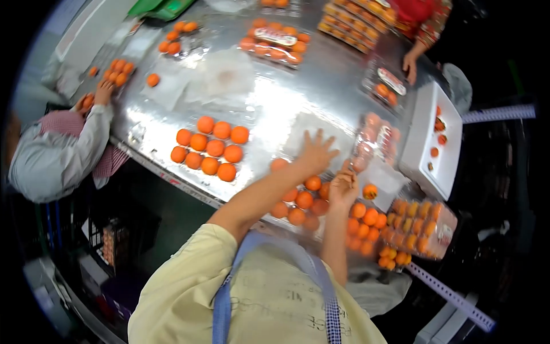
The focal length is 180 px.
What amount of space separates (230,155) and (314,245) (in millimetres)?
345

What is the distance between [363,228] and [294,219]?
241mm

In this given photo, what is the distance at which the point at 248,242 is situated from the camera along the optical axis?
0.264 meters

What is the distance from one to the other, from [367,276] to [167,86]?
129.0cm

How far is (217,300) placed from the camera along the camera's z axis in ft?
0.520

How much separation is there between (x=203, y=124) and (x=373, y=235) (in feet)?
2.121

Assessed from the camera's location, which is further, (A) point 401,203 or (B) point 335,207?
(A) point 401,203

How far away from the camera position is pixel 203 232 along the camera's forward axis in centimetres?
24.3

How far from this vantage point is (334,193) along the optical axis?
41.2 cm

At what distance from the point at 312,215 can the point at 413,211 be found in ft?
1.112

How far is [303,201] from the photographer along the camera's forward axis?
0.483 meters

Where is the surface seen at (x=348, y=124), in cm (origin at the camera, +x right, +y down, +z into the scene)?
(24.6, -14.9, 52.5)

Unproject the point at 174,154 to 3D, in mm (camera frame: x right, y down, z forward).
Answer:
(-280, -47, 451)

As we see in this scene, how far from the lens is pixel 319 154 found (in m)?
0.446

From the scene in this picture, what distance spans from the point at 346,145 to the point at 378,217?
26.6 centimetres

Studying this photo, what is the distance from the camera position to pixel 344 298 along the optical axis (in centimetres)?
22.9

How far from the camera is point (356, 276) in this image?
79.7 cm

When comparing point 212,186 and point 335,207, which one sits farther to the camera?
point 212,186

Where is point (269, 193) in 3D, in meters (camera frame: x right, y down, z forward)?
(-0.006, 0.042, 0.327)

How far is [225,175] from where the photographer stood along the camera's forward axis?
0.463m
